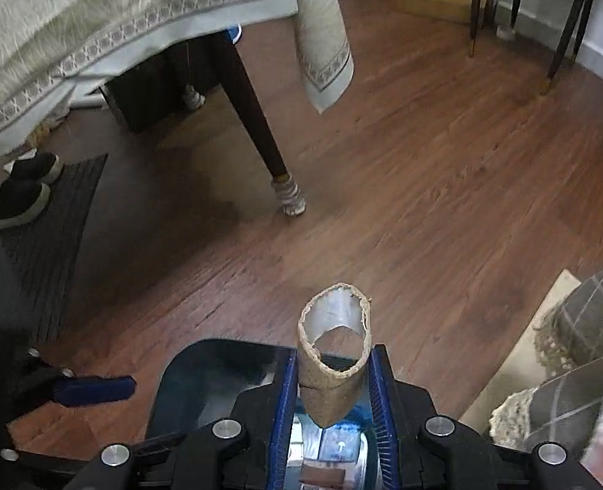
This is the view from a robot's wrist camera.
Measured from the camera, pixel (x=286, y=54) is 46.1 inches away.
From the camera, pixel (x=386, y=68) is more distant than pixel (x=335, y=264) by 14.9 inches.
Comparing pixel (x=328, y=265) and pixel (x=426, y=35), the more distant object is pixel (x=426, y=35).
